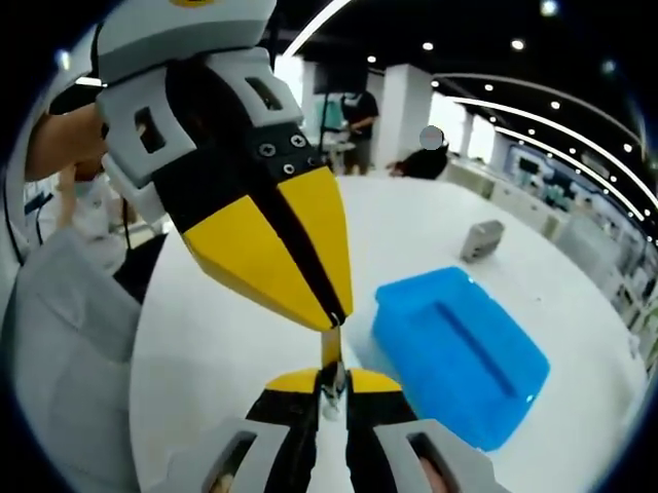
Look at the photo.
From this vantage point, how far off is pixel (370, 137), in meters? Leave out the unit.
2.114
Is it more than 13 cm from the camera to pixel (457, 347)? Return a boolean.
true
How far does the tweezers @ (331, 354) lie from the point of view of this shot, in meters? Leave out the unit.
0.081
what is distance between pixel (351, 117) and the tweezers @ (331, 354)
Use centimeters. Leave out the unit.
232.4
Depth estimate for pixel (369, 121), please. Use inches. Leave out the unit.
76.3
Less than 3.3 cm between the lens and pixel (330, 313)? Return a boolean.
false
